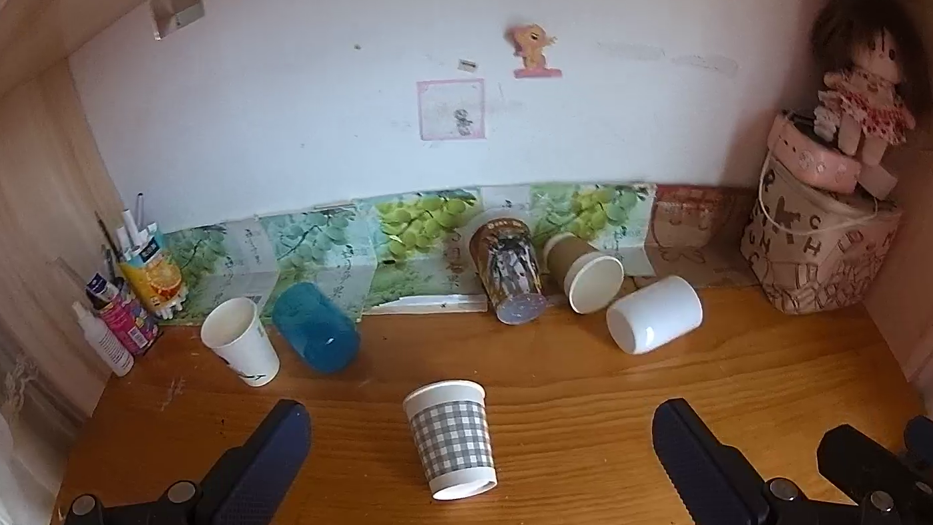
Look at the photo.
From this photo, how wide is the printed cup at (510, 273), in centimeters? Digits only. 6.6
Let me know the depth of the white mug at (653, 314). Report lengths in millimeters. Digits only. 390
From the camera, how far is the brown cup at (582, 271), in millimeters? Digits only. 430
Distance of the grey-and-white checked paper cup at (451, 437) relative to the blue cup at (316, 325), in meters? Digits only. 0.202
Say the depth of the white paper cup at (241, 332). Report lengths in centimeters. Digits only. 40.3
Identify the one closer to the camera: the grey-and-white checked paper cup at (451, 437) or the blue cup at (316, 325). grey-and-white checked paper cup
